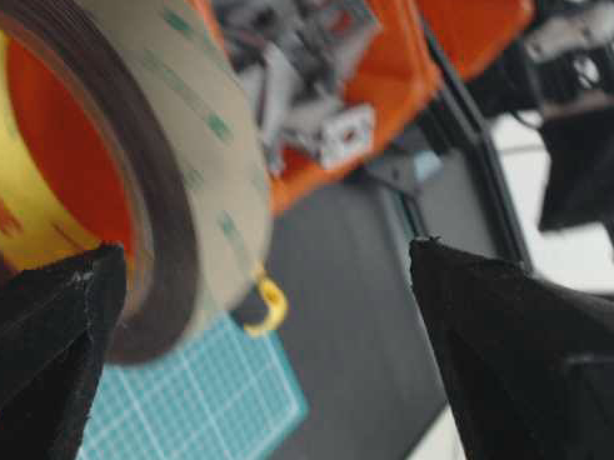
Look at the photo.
| camera-to-tape roll located at <91, 118> distance | 0.170 metres |
| camera-to-point at <174, 370> distance | 0.579 metres |
| range delta the point at <13, 26> minus the point at <435, 285> | 0.025 metres |
| farther from viewpoint the point at <324, 381> vs the point at <572, 100> | the point at <324, 381> |
| farther object (the point at <259, 118> | the point at <357, 439>) | the point at <357, 439> |
| straight-line distance the tape roll located at <91, 118> to the point at <174, 370> | 0.432 metres |
